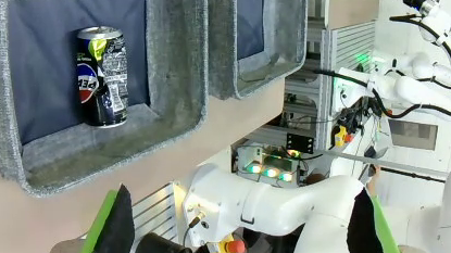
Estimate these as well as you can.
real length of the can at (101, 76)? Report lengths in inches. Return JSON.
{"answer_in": 4.5}

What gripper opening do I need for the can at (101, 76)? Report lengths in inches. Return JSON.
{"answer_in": 2.3}

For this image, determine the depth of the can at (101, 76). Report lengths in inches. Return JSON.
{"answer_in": 17.0}

